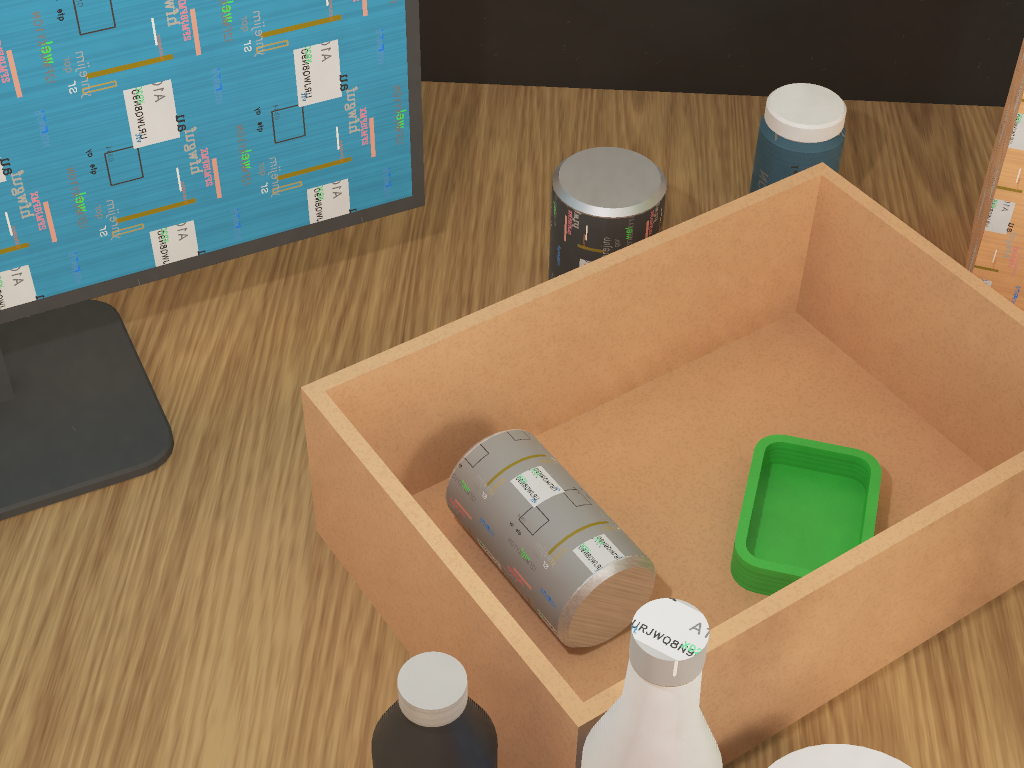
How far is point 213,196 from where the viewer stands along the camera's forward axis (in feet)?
3.141

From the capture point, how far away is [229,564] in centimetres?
92.2

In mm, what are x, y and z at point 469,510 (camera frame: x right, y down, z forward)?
(-24, 72, 894)

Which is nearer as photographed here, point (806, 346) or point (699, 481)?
point (699, 481)

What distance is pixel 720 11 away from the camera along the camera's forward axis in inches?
48.29

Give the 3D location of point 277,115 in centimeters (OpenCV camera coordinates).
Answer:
(-14.0, -16.0, 94.0)

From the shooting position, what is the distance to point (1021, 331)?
905 mm

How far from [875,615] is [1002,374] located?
0.195 m

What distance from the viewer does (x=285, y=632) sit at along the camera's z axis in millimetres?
887

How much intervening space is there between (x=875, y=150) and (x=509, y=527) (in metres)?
0.526

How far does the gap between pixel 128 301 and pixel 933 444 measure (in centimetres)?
54.8

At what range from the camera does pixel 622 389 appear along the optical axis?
1.020m

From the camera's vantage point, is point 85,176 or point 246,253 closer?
point 85,176

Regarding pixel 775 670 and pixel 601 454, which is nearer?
pixel 775 670

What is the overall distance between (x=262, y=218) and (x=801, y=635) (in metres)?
0.428

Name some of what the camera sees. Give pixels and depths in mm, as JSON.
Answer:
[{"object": "tray", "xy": [802, 510], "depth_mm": 950}]

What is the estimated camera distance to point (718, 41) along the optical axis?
1.245 m

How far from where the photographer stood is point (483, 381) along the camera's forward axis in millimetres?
931
